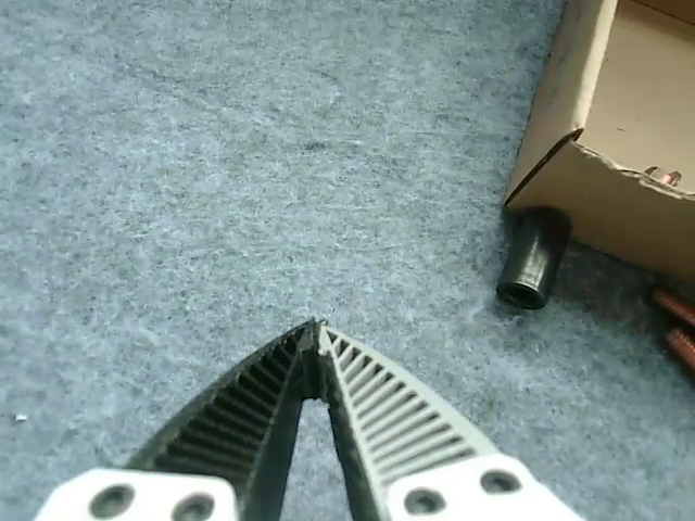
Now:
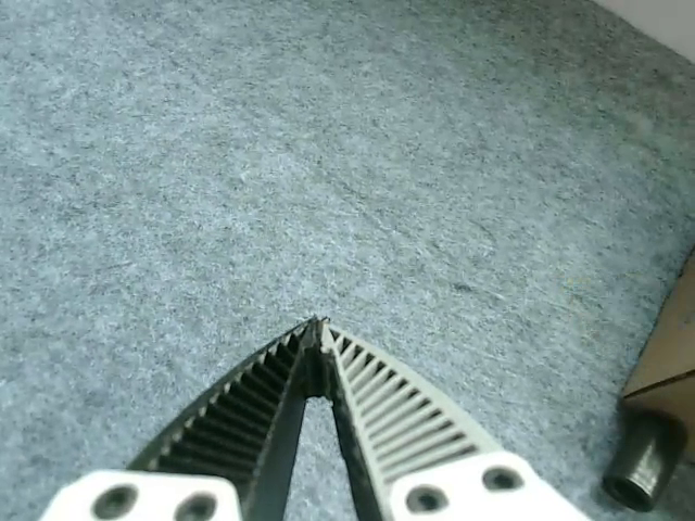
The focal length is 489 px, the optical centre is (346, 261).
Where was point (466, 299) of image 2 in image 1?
[321, 156]
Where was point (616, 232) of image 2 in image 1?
[473, 35]
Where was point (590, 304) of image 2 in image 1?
[456, 120]
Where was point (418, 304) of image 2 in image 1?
[269, 179]
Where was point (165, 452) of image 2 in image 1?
on the gripper
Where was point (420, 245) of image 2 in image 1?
[258, 115]
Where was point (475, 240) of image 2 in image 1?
[318, 90]
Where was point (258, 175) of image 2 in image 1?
[47, 92]
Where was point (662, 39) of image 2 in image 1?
out of view
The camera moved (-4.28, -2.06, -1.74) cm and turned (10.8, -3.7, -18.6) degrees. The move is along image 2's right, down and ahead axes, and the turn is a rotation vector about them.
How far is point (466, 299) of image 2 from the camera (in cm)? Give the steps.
Same point in image 1: (321, 156)
Lens distortion: small
Corrected for the turn = (321, 156) rotated by (-10.8, 3.7, 18.6) degrees = (372, 251)
Parallax in x = 372 − 466 = -94 px
Pixels from centre = 372 − 346 = 26 px
Depth = (focal length × move right − pixels from centre × move ahead) / parallax = (489 × (-4.28) − 26 × (-1.74)) / (-94) = (-2092.92 − (-45.24)) / (-94) = -2047.68 / (-94) = 21.8 cm
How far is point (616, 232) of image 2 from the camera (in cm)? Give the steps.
Same point in image 1: (473, 35)
Lens distortion: small
Corrected for the turn = (473, 35) rotated by (-10.8, 3.7, 18.6) degrees = (548, 188)
Parallax in x = 548 − 616 = -68 px
Pixels from centre = 548 − 346 = 202 px
Depth = (focal length × move right − pixels from centre × move ahead) / parallax = (489 × (-4.28) − 202 × (-1.74)) / (-68) = (-2092.92 − (-351.48)) / (-68) = -1741.44 / (-68) = 25.6 cm
